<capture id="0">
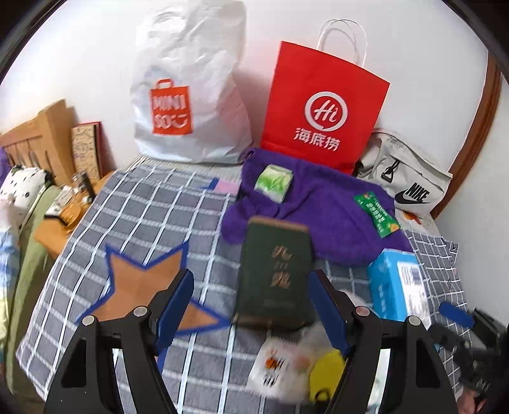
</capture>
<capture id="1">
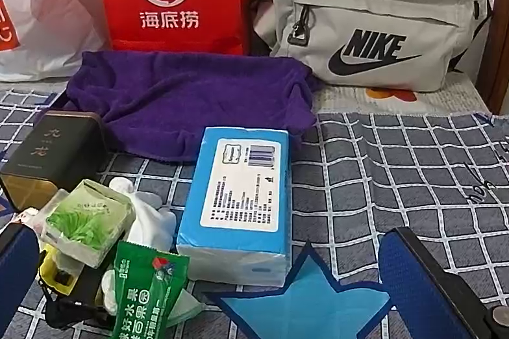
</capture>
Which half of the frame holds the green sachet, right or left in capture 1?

left

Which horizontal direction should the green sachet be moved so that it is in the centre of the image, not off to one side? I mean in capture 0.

left

